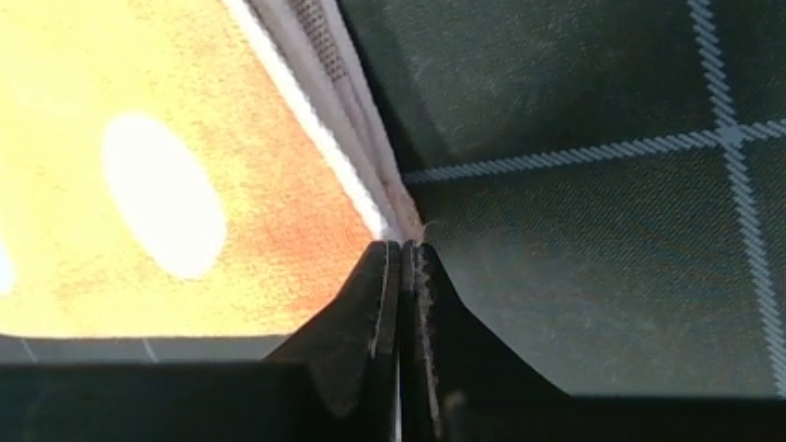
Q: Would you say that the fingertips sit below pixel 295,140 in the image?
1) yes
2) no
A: 1
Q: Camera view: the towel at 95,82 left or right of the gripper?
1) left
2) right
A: 1
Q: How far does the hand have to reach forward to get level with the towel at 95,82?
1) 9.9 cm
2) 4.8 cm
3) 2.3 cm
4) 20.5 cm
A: 2
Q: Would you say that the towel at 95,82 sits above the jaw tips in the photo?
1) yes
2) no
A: 1
